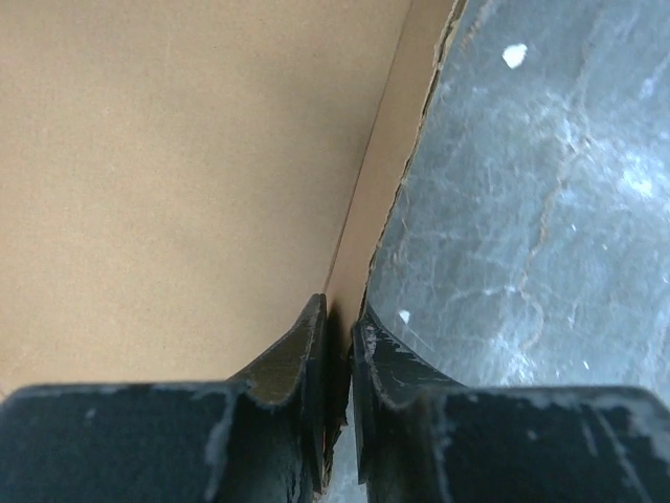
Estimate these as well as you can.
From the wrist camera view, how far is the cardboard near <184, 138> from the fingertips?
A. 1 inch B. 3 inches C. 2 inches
B
